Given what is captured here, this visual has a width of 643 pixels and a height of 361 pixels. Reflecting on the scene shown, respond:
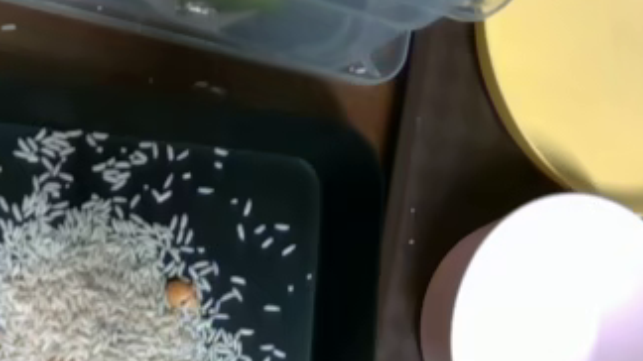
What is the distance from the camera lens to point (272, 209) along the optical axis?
28.6 centimetres

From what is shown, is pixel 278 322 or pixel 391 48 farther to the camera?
pixel 391 48

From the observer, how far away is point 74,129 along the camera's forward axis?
25.6 centimetres

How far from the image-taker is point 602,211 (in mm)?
298

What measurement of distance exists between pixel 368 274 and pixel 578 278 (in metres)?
0.119

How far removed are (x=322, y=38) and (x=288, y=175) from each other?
0.199 ft

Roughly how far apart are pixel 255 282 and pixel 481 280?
10.8 centimetres

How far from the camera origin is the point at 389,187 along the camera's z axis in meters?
0.307

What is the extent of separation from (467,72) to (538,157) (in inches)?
2.11

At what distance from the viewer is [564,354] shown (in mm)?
326

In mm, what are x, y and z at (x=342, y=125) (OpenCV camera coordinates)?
(7, -21, 260)

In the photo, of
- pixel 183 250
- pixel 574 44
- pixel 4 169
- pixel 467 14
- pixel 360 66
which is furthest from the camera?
pixel 574 44

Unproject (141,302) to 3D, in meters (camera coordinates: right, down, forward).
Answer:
(-0.073, 0.050, 0.253)

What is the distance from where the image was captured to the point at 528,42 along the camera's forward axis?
0.344 m

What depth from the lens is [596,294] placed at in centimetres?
32.4

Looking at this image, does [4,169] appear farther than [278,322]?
No

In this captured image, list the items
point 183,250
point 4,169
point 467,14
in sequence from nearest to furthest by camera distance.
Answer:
1. point 467,14
2. point 4,169
3. point 183,250

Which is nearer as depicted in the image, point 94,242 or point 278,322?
point 94,242

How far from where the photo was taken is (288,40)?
0.939ft

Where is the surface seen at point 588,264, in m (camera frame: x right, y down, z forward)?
(0.122, 0.040, 0.319)

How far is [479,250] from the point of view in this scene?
267mm

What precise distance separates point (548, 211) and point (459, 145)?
0.176ft

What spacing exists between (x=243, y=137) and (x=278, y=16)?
0.051m
